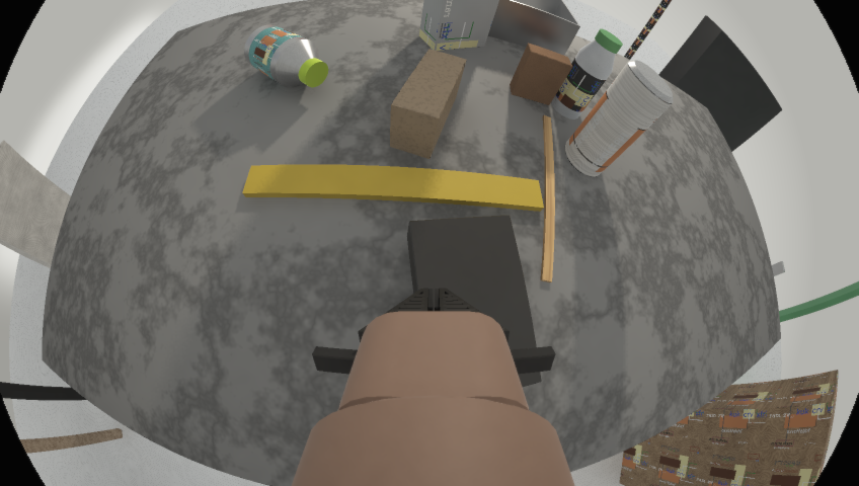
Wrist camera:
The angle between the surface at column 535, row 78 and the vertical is 0°.
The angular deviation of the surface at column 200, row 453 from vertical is 90°.
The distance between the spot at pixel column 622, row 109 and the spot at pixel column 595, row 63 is 3.5 in.
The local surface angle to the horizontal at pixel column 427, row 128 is 90°.
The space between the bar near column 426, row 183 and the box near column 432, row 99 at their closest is 0.6 in.
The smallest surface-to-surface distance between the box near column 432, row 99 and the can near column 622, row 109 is 5.2 in.
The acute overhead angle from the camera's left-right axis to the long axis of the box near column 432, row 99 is 72°.
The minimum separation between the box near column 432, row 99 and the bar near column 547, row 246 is 4.2 in.
